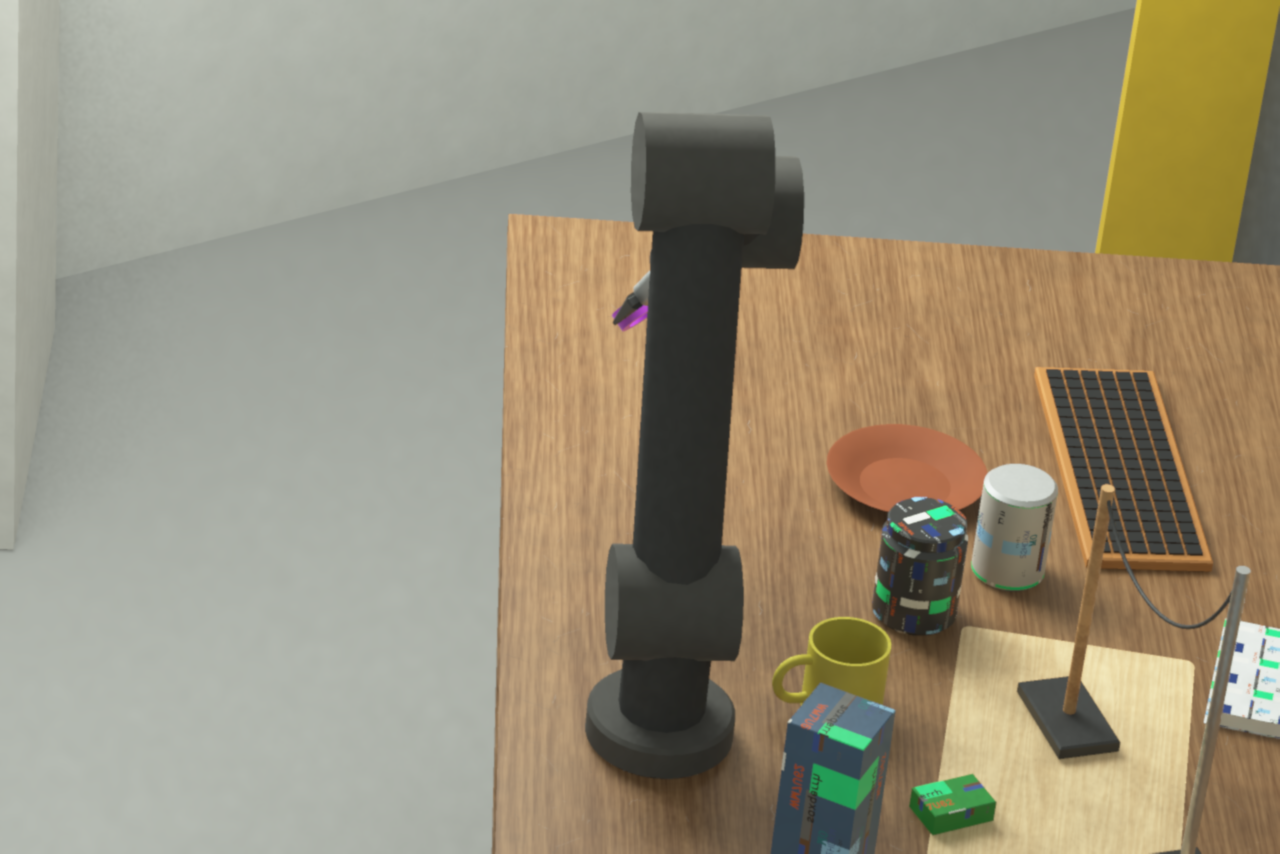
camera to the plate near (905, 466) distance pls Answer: 456 cm
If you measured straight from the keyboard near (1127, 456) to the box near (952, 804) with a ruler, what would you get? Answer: 66 cm
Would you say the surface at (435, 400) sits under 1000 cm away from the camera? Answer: yes
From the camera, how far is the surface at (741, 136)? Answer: 389 cm
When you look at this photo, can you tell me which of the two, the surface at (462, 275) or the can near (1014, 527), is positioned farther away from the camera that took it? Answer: the surface at (462, 275)
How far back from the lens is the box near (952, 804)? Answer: 406 cm
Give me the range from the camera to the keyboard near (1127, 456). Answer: 459 cm
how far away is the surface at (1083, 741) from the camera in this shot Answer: 417 cm
